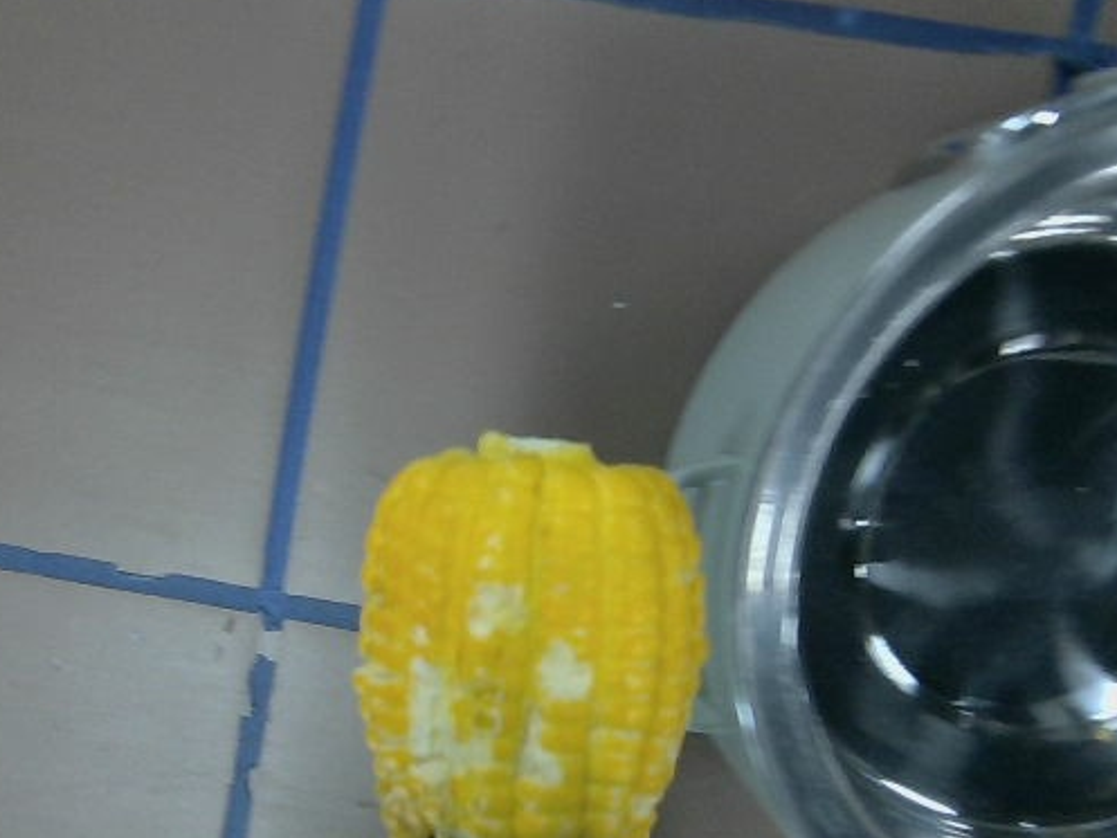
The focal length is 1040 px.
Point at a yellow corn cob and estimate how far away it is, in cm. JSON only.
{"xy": [531, 634], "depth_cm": 13.2}
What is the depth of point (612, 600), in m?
0.134
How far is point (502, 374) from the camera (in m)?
0.386
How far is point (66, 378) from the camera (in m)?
0.399
